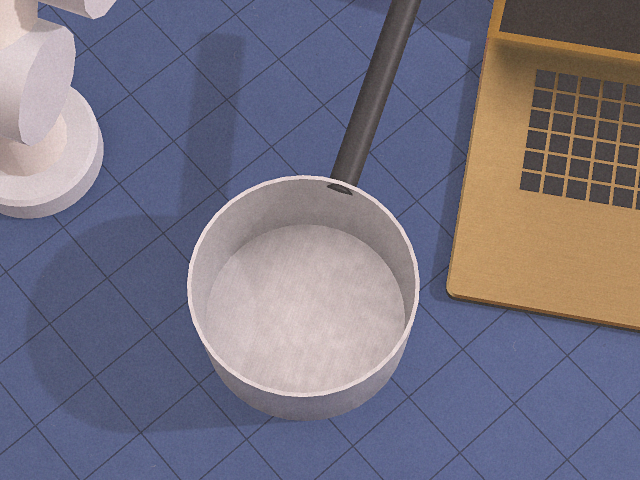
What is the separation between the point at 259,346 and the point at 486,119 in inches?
10.58

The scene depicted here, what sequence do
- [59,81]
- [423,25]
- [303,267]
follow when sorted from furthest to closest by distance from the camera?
1. [423,25]
2. [303,267]
3. [59,81]

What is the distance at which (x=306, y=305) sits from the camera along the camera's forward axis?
1030 millimetres

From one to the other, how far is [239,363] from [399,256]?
0.500ft

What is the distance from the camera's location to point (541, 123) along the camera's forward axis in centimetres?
107.3

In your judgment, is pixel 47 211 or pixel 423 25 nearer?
pixel 47 211

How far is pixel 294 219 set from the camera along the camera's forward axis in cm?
104.2

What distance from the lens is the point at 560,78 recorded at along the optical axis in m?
1.086

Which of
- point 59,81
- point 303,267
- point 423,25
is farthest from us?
point 423,25

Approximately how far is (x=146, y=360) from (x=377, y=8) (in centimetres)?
36.7

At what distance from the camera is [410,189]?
1.067 meters

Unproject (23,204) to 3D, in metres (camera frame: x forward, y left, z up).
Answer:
(1.030, 0.237, 0.028)

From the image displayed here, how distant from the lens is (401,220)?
1.058 metres

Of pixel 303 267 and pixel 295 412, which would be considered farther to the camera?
pixel 303 267

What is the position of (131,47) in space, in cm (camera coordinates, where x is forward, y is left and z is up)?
(111.4, 16.3, 16.6)

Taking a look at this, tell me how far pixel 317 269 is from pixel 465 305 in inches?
4.82

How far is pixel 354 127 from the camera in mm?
975

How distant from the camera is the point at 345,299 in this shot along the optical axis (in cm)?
103.1

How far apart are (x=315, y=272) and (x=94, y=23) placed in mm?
300

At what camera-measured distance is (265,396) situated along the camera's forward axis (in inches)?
36.75

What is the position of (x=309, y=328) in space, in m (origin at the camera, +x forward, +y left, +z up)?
(1.023, 0.008, -0.070)

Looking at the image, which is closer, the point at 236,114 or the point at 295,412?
the point at 295,412

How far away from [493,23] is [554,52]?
5.8 cm
